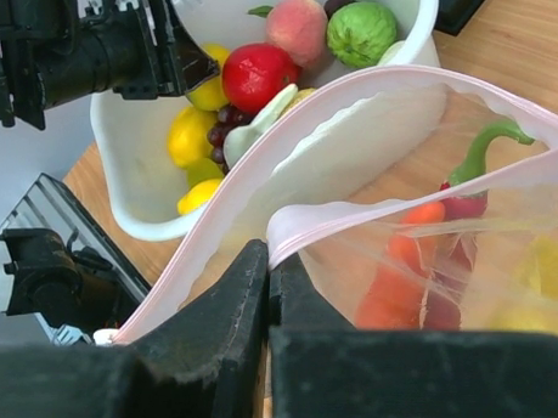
The range from the camera to the tomato at 260,69 is 54 centimeters.
The zip-top bag at 413,179 appears at a camera distance of 50 centimeters.
From the image, the width of the tomato at 260,69 is estimated at 8 centimeters.
